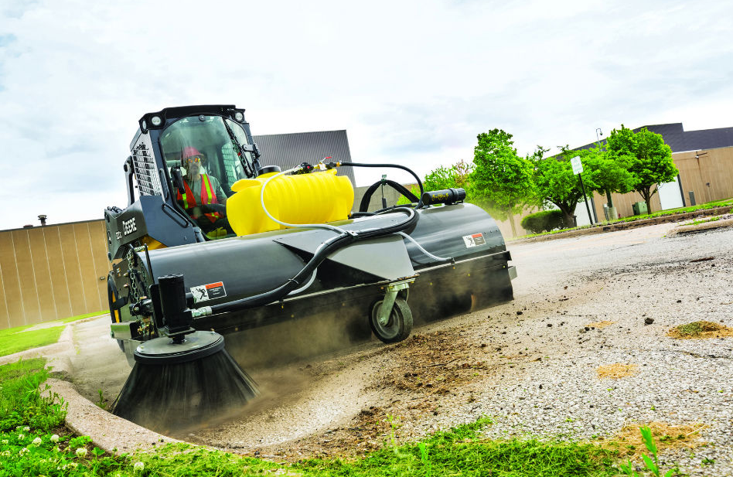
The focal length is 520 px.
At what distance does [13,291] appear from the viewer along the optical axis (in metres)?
25.4

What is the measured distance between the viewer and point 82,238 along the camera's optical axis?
26979 mm

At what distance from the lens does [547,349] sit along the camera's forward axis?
3.55 meters

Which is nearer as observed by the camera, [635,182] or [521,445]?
[521,445]

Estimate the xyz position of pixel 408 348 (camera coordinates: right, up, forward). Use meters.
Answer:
(0.35, -0.92, 4.36)

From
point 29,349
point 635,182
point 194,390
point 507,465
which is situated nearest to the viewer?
point 507,465

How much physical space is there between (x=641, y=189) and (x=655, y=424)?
121 feet

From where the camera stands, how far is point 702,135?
224 feet

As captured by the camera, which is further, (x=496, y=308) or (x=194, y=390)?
(x=496, y=308)

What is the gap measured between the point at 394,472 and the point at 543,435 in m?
0.64

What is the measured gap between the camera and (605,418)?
7.10 ft

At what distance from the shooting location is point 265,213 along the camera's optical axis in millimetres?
4927

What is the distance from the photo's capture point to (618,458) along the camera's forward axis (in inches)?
71.4

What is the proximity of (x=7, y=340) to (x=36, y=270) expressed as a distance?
1364 cm

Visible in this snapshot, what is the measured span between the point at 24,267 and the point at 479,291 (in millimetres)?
27235

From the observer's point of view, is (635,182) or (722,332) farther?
(635,182)

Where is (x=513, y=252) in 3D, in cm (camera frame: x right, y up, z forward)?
(451, -43, 1609)

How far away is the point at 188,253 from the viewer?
4.14 metres

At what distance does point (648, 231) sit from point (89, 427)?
14.0 m

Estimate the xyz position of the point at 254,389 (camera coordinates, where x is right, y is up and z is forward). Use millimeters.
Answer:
(-729, -984, 3366)

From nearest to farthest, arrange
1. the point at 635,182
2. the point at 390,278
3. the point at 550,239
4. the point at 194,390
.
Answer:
the point at 194,390 → the point at 390,278 → the point at 550,239 → the point at 635,182

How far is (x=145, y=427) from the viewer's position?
2945 mm

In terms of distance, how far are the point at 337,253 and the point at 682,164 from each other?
172 ft
